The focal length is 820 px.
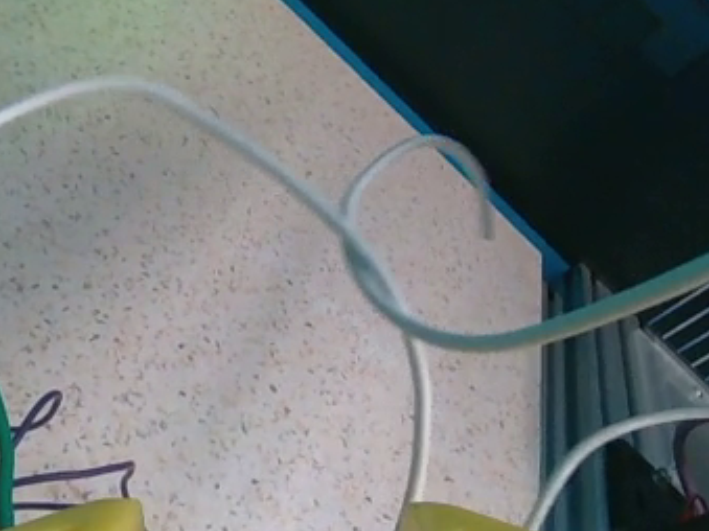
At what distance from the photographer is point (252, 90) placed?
0.469 meters

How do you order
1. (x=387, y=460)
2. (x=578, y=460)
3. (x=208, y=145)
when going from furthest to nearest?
1. (x=578, y=460)
2. (x=208, y=145)
3. (x=387, y=460)

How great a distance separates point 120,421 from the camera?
26.0 cm

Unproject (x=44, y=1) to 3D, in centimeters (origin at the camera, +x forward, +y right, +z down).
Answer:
(37.3, -14.8, -12.7)

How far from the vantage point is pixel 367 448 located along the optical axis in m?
0.344

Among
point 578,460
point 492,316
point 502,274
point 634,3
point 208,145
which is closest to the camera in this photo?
point 208,145

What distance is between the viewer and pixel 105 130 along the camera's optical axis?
347 millimetres

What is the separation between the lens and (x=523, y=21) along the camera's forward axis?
0.622 m

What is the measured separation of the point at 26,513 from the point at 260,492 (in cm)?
9.0

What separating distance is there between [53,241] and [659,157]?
505 millimetres

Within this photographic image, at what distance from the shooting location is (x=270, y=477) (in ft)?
0.963

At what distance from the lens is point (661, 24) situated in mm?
605

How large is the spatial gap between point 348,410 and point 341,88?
0.284m

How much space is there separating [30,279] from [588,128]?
49.2cm

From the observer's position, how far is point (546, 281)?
67.0 centimetres

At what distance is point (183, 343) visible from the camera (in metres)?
0.303

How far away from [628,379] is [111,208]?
425mm

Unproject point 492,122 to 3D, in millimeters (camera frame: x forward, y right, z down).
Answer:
(662, 108, -114)

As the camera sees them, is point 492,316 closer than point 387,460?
No

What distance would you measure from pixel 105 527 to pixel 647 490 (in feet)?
1.518

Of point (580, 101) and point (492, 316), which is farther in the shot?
point (580, 101)

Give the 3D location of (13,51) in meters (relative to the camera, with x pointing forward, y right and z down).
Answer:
(0.334, -0.146, -0.092)
